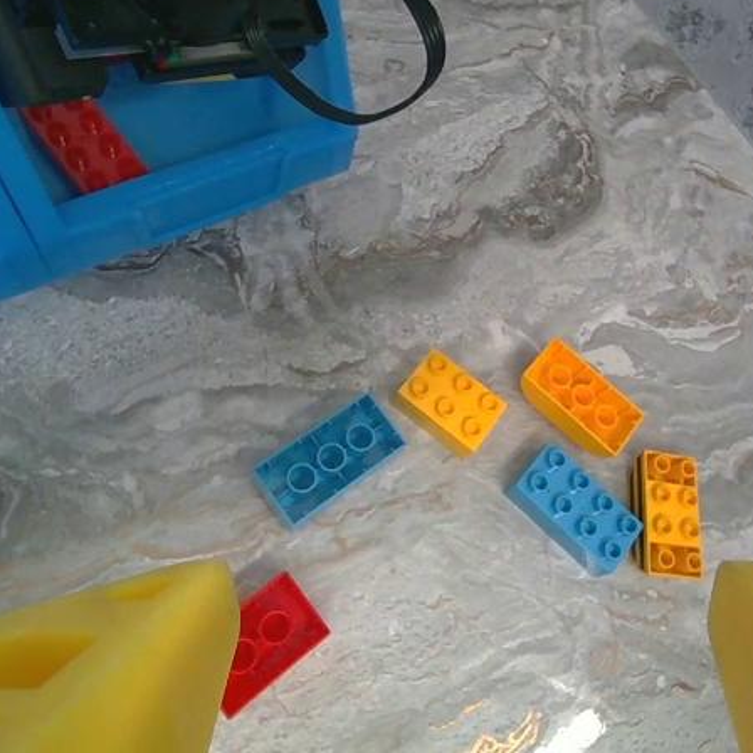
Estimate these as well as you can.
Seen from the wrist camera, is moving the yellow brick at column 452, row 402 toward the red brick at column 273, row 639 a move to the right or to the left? left
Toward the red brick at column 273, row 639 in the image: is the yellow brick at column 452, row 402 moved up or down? down
